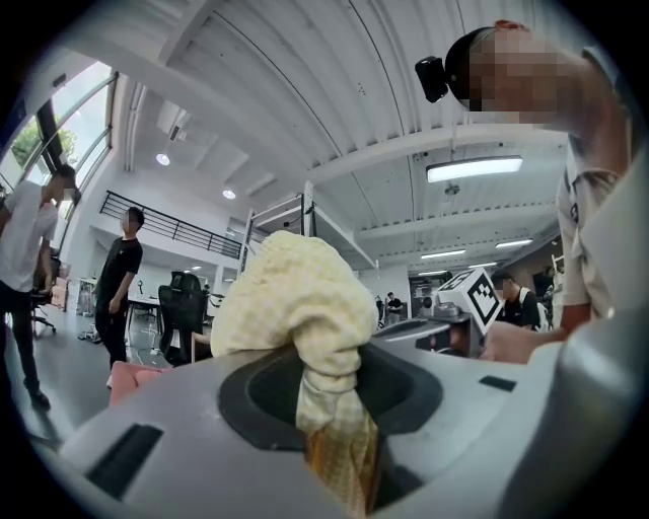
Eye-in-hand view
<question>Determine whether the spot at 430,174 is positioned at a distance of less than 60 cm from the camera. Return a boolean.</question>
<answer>False</answer>
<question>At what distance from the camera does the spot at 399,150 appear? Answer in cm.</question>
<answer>Approx. 129.0 cm.</answer>
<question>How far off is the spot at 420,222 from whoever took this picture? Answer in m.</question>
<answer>Approx. 2.841 m.</answer>
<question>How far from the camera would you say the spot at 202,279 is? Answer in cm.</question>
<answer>Approx. 697.9 cm.</answer>
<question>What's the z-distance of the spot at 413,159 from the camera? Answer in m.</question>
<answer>Approx. 1.515 m.</answer>
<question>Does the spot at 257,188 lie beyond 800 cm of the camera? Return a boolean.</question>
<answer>False</answer>
